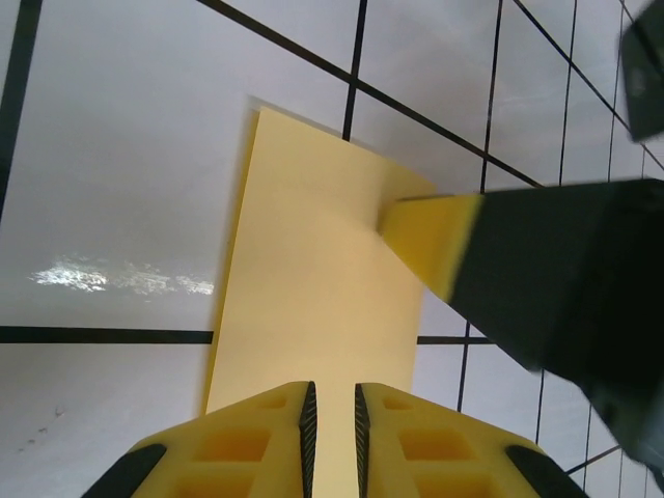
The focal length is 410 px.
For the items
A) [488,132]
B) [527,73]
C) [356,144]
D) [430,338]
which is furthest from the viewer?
[527,73]

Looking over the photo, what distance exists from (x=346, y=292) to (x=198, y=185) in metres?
0.069

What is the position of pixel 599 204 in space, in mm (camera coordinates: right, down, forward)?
(73, -13, 110)

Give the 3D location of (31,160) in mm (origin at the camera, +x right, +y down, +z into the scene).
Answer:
(-70, -21, 95)

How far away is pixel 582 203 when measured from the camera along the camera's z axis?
4.41 inches

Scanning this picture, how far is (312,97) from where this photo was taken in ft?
0.482

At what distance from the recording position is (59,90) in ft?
0.323

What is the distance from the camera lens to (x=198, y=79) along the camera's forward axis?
0.395ft

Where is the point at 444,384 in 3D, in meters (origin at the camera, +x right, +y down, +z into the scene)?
(0.057, 0.066, 0.204)

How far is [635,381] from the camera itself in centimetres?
10.0

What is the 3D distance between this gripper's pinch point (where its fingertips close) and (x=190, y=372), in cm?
5.1

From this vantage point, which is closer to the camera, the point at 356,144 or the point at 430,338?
the point at 356,144

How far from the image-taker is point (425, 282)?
0.132 metres

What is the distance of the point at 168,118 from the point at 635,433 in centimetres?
14.4

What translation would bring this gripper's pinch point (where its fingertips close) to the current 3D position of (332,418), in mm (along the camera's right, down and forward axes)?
(0, 30, 64)

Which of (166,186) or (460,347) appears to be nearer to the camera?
(166,186)

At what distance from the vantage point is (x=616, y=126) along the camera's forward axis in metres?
0.362

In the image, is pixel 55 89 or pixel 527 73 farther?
pixel 527 73

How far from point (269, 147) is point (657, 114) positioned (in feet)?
0.422

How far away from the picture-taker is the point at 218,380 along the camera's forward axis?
127 mm

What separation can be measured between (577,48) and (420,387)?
0.278 metres

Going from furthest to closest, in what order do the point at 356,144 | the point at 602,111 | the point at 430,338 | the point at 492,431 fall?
the point at 602,111, the point at 430,338, the point at 356,144, the point at 492,431

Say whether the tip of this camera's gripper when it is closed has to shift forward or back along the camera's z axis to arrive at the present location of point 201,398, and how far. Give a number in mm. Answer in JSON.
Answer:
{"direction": "forward", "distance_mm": 30}

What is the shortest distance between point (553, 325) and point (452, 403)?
11.1 cm

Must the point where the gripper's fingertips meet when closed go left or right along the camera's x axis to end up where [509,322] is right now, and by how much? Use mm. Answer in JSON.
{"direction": "right", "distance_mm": 51}

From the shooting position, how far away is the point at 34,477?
98 mm
